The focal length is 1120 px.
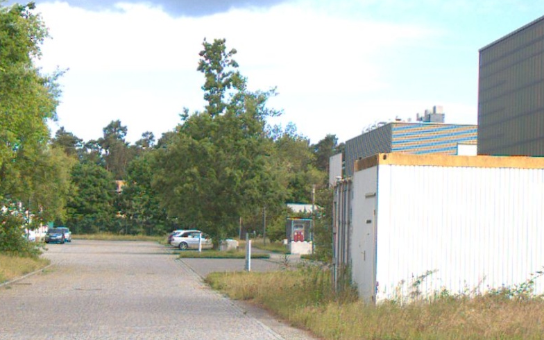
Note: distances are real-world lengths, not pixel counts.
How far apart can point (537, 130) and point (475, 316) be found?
111ft

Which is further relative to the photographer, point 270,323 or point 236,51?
point 236,51

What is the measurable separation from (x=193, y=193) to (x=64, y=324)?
58429 mm

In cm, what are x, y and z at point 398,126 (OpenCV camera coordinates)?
(857, -281, 7779)

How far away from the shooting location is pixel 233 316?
20.6 m

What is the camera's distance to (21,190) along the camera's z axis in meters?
47.9

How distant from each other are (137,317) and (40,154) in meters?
27.1

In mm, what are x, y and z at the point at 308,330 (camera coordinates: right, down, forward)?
(571, 2444, 17867)

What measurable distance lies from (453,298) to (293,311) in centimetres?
312

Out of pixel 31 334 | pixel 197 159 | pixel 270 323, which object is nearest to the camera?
pixel 31 334

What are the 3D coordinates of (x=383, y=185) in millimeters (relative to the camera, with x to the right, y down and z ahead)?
(1907, 262, 19569)

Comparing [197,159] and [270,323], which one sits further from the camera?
[197,159]

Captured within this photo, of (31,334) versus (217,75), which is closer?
(31,334)

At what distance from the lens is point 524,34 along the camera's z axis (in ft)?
169

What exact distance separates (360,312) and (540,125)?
108 feet

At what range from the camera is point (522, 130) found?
51201mm

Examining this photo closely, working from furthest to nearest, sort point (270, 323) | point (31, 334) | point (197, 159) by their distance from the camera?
point (197, 159) > point (270, 323) > point (31, 334)

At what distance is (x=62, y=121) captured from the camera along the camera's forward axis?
46796 mm

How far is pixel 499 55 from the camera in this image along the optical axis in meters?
54.8

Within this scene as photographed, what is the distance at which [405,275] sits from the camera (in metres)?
19.5

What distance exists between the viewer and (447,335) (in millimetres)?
15842

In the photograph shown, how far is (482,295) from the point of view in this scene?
19.4m

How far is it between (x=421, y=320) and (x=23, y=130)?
24.1 meters
